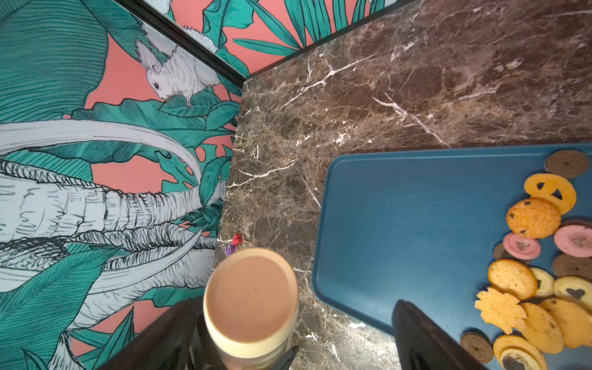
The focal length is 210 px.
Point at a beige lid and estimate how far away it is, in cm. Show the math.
Pixel: (251, 289)
Opposite edges: (203, 303), (298, 303)
Size in the image = 298 - 203 = 95 px
Real size: about 7.6 cm
Depth = focal length * real size / size in the image = 210 * 7.6 / 95 = 16.8 cm
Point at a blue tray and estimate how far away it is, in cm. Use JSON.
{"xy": [412, 229], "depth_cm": 32.6}
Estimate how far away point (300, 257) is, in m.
0.451
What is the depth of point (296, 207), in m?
0.481
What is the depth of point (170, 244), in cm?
60.4
